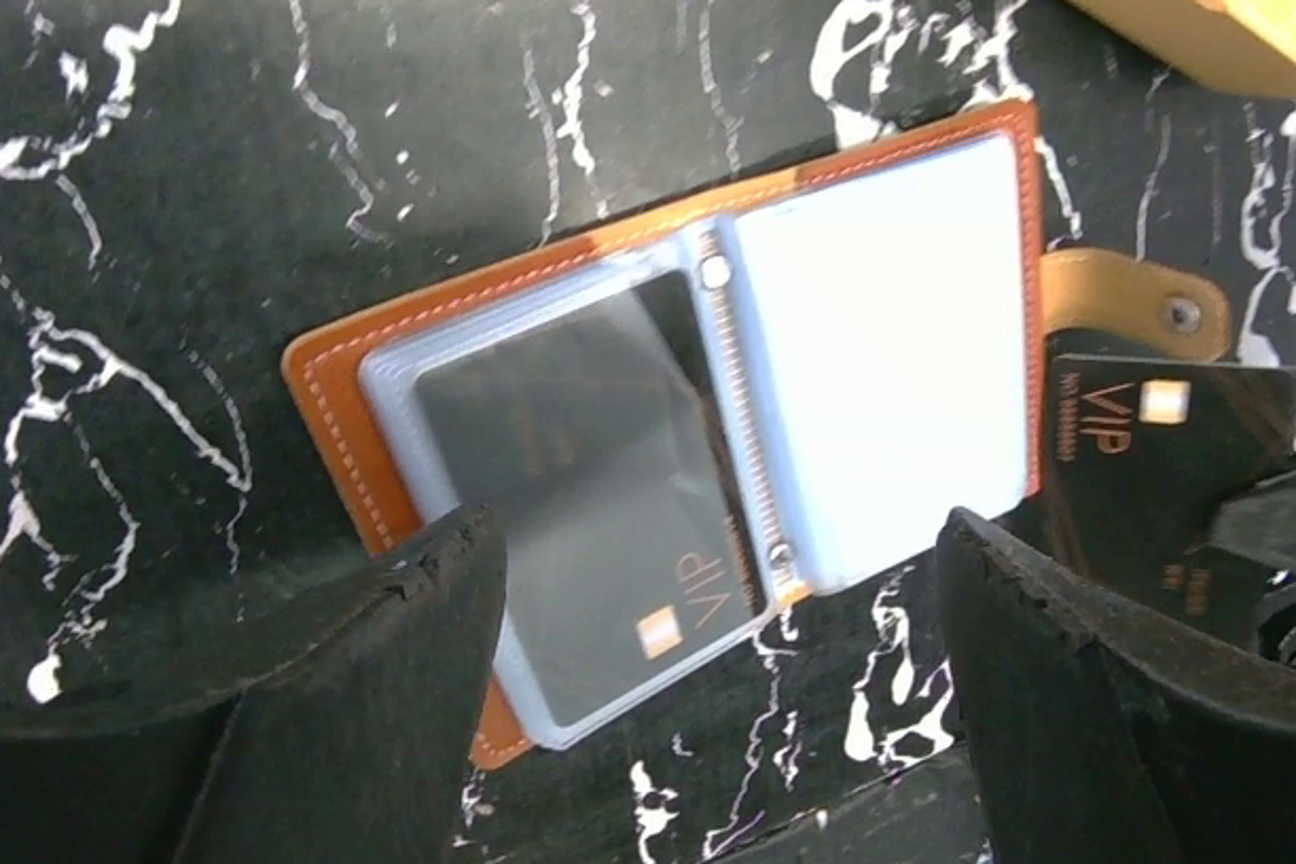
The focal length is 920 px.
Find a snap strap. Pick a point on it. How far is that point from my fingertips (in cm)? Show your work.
Where the fingertips would meet: pixel (716, 518), depth ≈ 14.9 cm
Snap strap: pixel (1131, 295), depth ≈ 22.9 cm
Forward = object depth - fingertip depth = 22.9 - 14.9 = 8.0 cm
Right of the fingertips ≈ 10.3 cm
Down from the fingertips ≈ -4.6 cm
Distance = √(forward² + right² + down²) = √(8.0² + 10.3² + (-4.6)²) = 13.8 cm
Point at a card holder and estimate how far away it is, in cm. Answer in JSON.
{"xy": [320, 375], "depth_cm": 15.2}
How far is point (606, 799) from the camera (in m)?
0.227
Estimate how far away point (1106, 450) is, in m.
0.233
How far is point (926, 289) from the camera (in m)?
0.195
